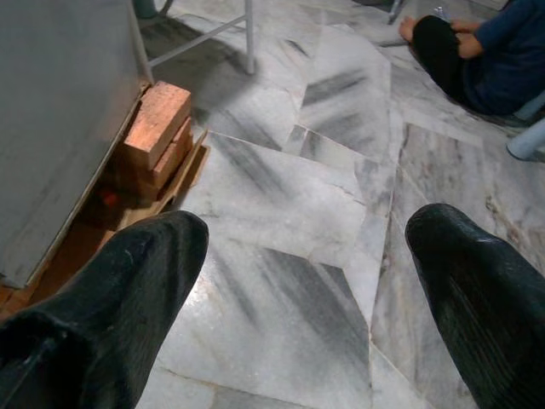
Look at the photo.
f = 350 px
Please verify whether the lens is less than 90 cm from point x=8, y=236.
Answer:
Yes.
Which one is deeper in the image, the marble floor at x=280, y=213 or point x=76, y=118?
Answer:
The marble floor at x=280, y=213.
At what distance from the camera does point x=535, y=148 appear?
Answer:
Roughly 118.8 cm.
Roughly how much farther back than point x=430, y=237 is point x=63, y=25?
Answer:
Roughly 33.4 cm.
Estimate the camera's range to point x=516, y=228.
Answer:
Roughly 104.5 cm.
